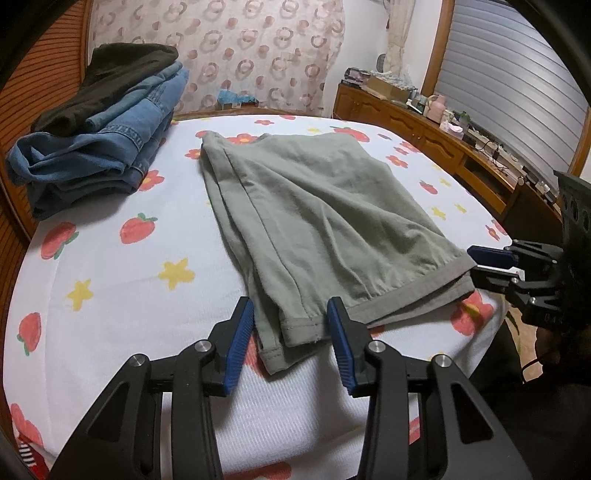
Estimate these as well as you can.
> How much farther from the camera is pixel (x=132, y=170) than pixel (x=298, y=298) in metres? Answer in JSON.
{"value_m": 0.05}
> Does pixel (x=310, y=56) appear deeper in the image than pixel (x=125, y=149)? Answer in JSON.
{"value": true}
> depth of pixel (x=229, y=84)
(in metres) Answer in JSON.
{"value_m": 1.55}
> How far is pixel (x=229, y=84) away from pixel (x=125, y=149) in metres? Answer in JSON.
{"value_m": 1.96}
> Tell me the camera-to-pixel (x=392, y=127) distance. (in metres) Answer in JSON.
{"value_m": 1.44}
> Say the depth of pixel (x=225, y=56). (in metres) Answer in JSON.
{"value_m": 1.35}
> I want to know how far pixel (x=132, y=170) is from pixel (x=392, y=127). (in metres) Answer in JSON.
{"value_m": 1.78}
